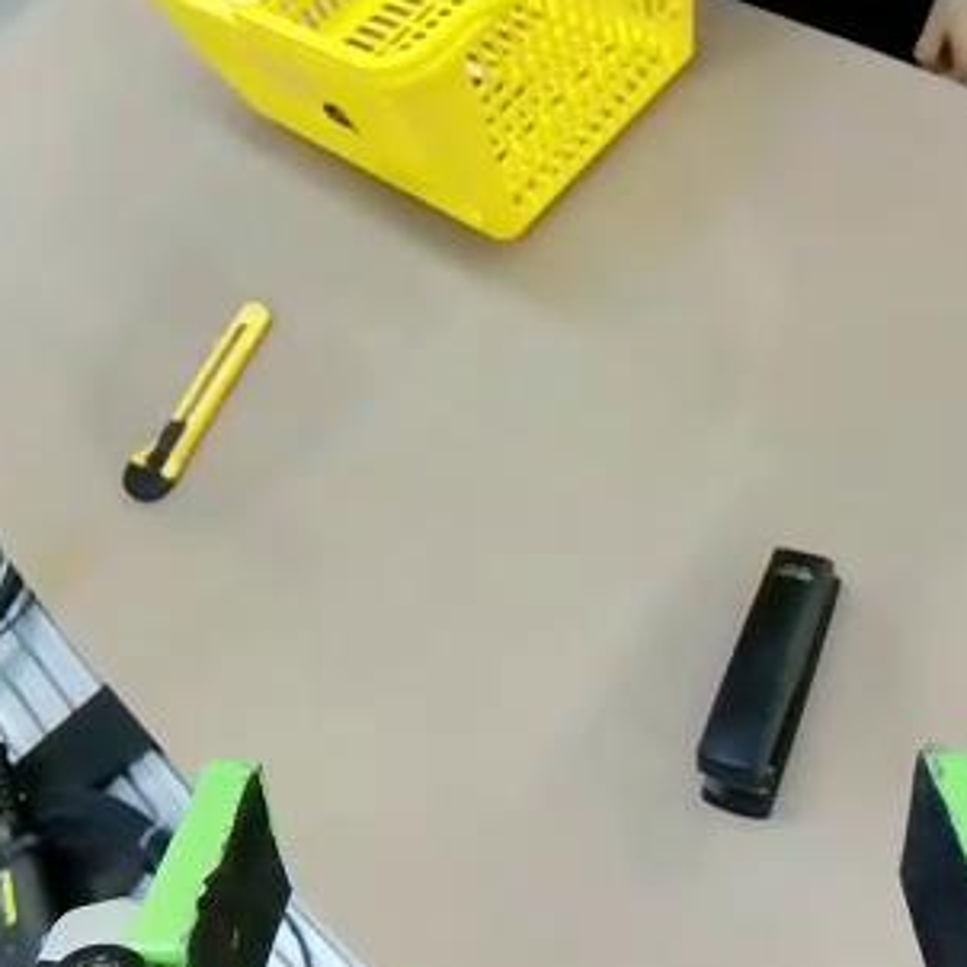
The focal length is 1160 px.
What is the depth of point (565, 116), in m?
0.652
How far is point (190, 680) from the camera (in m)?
0.607
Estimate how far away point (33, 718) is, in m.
0.790
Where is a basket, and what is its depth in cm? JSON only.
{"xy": [552, 81], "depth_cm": 62.4}
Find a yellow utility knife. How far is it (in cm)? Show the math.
Pixel: (200, 405)
Opposite edges: (133, 499), (270, 313)
Span in pixels = sqrt((270 - 133)**2 + (499 - 313)**2) = 231 px
Physical span ~ 14.4 cm
Depth = focal length * physical span / span in pixels = 1160 * 14.4 / 231 = 72.3 cm
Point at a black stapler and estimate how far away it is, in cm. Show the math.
Pixel: (770, 677)
Opposite edges: (727, 668), (809, 695)
Span in pixels = sqrt((809 - 727)**2 + (695 - 668)**2) = 86 px
Physical span ~ 3.8 cm
Depth = focal length * physical span / span in pixels = 1160 * 3.8 / 86 = 51.3 cm
